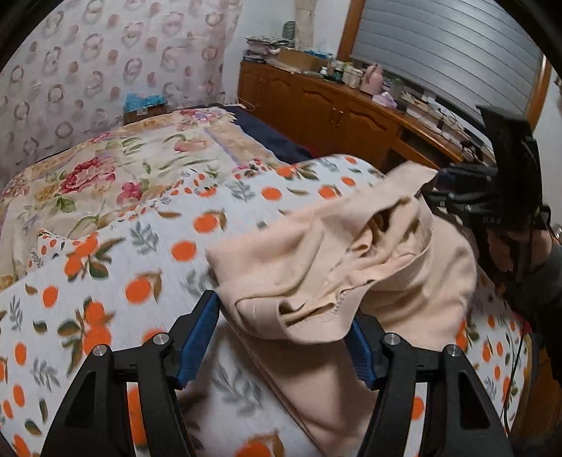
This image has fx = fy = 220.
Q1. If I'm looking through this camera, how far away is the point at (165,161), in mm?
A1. 703 mm

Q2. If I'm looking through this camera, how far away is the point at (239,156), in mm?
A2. 794 mm

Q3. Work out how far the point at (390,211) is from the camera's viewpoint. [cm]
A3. 14.7 cm

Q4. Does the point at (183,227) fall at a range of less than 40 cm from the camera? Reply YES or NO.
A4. YES

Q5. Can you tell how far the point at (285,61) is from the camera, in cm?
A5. 131.6 cm

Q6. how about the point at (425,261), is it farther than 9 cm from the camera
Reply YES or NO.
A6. YES

